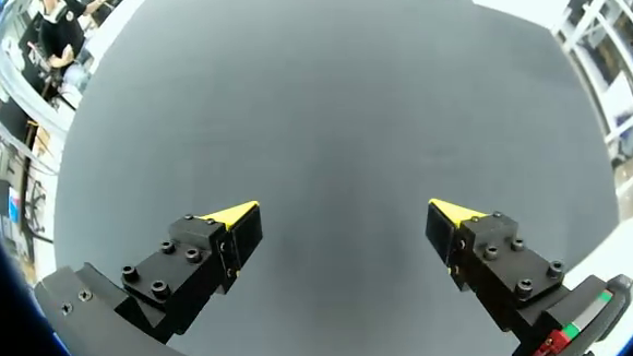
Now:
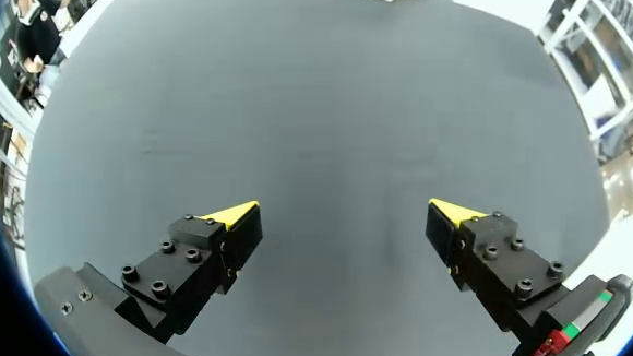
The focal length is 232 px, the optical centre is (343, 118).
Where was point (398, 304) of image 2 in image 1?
[409, 283]
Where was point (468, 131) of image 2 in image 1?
[481, 128]
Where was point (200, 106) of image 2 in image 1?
[236, 103]
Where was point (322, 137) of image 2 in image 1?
[347, 131]
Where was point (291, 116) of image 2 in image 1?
[320, 112]
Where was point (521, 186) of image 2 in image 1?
[528, 182]
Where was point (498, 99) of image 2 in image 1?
[511, 99]
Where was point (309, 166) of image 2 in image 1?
[335, 157]
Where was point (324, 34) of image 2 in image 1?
[349, 36]
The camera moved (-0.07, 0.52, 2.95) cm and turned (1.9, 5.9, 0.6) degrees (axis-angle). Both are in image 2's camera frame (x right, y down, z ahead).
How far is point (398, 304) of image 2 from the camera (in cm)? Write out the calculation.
In image 1: (409, 283)
Lens distortion: too large to triangulate
Depth by eye ≈ 15.7 cm
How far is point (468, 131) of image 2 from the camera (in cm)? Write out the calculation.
In image 1: (481, 128)
Lens distortion: too large to triangulate
Depth by eye ≈ 26.1 cm
